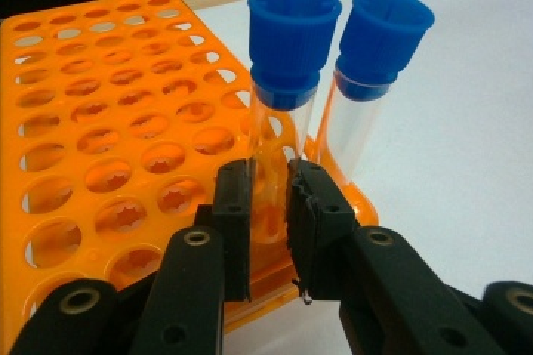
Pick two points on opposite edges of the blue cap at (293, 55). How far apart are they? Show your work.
Physical span ≈ 1.2 cm
Edges: (250, 55), (326, 55)
Span in the image = 326 − 250 = 76 px
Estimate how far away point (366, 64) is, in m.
0.07
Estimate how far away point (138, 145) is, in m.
0.14
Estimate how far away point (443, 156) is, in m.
0.20
